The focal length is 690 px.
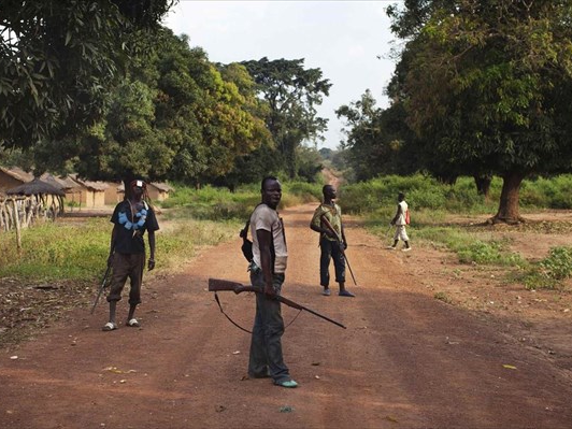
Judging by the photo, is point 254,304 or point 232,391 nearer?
point 232,391

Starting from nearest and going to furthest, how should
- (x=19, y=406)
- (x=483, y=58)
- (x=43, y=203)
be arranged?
(x=19, y=406) < (x=483, y=58) < (x=43, y=203)

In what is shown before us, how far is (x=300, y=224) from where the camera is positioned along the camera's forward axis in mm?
31714

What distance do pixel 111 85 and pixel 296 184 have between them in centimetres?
5574

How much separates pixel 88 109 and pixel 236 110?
30.0 m

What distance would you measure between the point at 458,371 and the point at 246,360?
2.08 metres

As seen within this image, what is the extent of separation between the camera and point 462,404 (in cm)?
560

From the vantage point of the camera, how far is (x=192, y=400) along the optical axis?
5.63 metres

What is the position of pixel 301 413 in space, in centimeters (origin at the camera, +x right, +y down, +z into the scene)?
(12, 152, 531)

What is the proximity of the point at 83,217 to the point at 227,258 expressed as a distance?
23.3 m

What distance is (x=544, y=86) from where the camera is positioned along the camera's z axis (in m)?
24.2

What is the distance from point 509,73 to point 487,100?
3.66ft

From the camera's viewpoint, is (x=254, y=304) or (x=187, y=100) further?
(x=187, y=100)

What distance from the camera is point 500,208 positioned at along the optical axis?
28408 mm

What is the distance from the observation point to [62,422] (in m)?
5.10

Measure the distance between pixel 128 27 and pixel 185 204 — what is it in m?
40.4

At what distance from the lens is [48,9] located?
7.88 m

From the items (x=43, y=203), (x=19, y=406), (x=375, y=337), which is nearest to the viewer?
(x=19, y=406)

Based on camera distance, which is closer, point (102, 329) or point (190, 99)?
point (102, 329)

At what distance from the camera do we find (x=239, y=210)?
36784 mm

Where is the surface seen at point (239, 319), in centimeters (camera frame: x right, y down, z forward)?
(-62, 140, 917)

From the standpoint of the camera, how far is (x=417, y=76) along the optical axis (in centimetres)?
2667

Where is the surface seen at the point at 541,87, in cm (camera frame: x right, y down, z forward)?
(885, -440, 2414)
